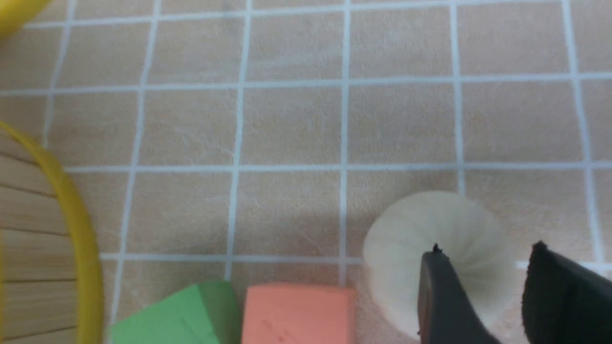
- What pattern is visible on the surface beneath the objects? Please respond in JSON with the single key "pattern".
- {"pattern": "grid of tiles with pale lines"}
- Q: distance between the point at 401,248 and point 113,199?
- Close to 13.5 centimetres.
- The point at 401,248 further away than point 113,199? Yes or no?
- No
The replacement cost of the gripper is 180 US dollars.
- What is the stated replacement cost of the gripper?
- The stated replacement cost of the gripper is 180 US dollars.
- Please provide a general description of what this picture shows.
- The picture shows a surface with a tile pattern, on which there are several objects, some of them cut off by the frame, with dark gripper fingertips at the lower right.
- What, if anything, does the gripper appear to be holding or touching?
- The gripper's fingertips overlap a pale, rounded object in the view, but it is not clear whether they are touching it.
